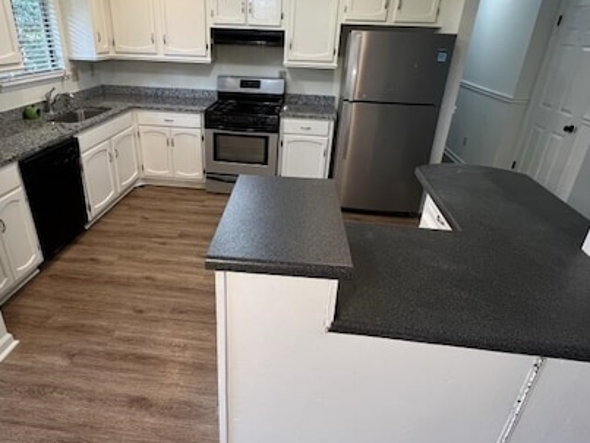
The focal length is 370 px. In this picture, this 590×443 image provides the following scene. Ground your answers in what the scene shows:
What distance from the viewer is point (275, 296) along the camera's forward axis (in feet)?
3.46

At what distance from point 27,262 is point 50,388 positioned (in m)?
0.95

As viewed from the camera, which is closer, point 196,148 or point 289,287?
point 289,287

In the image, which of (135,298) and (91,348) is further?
(135,298)

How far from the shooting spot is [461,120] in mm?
4902

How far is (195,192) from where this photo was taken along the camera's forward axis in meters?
3.85

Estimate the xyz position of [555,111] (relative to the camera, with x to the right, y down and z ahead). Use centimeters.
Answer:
(229, -100, 352)

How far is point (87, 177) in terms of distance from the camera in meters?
2.81

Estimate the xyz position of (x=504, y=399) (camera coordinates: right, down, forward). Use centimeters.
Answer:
(60, 51, 119)

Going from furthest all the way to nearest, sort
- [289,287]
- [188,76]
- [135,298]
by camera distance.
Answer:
[188,76], [135,298], [289,287]

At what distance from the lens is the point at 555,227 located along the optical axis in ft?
5.29

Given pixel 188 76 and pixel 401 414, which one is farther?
pixel 188 76

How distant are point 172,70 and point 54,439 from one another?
3.50m

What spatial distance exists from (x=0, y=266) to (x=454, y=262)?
2.39 metres

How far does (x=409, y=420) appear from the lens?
1253mm

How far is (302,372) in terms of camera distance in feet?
3.89

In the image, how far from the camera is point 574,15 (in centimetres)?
326

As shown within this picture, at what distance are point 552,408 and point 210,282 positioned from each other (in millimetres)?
1879

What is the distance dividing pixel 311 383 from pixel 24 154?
211cm

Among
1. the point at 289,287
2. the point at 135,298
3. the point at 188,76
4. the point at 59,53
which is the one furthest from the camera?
the point at 188,76

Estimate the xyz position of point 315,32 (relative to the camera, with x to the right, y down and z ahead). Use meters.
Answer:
(0.17, -1.80, 3.42)

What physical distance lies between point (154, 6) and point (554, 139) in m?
3.89

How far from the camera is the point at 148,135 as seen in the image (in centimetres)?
359
